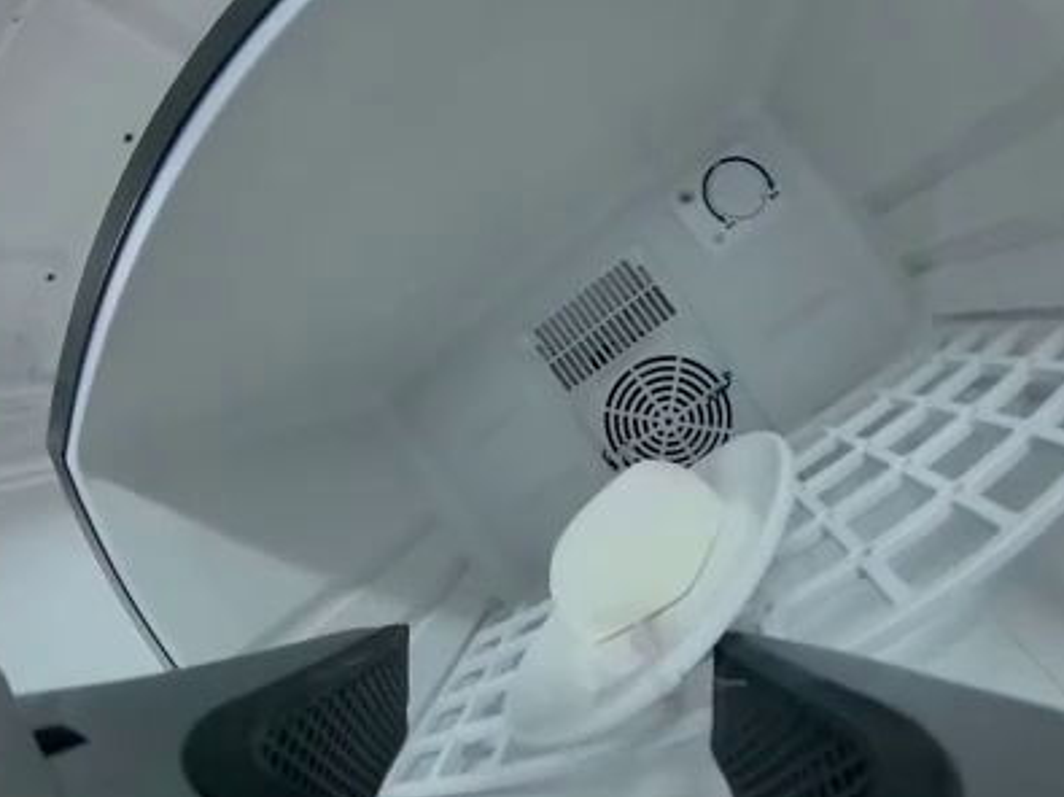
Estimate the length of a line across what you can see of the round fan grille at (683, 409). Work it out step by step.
True span ≈ 8.3 cm
Endpoints: (601, 415), (730, 406)
Apparent span = √((730 - 601)² + (415 - 406)²) = 129 px
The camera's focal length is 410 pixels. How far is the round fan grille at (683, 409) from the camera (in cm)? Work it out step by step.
Distance from the camera = focal length · true span / apparent span = 410 · 8.3 / 129 = 26.4 cm
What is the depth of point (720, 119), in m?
0.20
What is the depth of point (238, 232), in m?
0.09
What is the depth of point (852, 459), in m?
0.15
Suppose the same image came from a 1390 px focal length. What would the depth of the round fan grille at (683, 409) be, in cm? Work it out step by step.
Distance from the camera = focal length · true span / apparent span = 1390 · 8.3 / 129 = 89.4 cm
